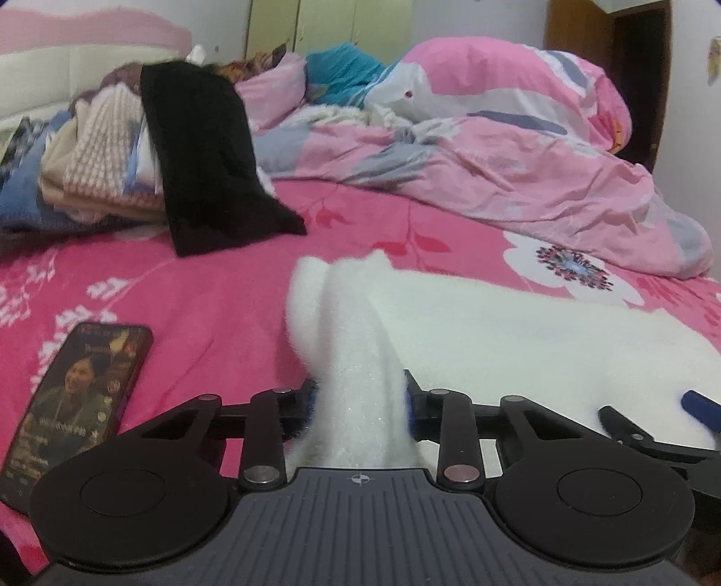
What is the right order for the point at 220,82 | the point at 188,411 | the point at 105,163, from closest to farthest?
the point at 188,411
the point at 105,163
the point at 220,82

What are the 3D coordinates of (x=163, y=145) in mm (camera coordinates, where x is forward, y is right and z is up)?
(315, -225, 169)

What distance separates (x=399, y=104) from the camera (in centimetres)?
79.6

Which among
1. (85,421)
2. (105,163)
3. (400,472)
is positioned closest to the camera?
(400,472)

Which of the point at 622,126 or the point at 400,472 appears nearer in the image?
the point at 400,472

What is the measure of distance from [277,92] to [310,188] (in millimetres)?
463

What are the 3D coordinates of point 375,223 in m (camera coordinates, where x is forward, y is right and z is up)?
(0.465, 0.021, 0.096)

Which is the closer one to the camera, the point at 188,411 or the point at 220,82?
the point at 188,411

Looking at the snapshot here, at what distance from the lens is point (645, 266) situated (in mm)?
464

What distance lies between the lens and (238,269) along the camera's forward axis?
31.6cm

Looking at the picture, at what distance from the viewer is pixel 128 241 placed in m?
0.345

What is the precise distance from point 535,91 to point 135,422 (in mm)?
967

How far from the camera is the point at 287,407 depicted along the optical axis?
99 mm

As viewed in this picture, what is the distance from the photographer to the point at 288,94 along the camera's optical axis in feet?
2.785

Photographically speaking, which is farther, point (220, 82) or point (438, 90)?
point (438, 90)

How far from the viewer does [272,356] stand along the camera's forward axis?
21.6 cm

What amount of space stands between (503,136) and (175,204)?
618 mm

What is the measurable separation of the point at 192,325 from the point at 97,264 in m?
0.182

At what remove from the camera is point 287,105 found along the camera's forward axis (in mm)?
861

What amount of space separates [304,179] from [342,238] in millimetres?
270

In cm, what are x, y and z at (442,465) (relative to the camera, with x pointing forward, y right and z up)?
(6.4, 1.7, -3.6)

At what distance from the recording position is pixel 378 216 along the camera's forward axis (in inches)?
19.40

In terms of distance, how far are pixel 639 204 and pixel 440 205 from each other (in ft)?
1.419
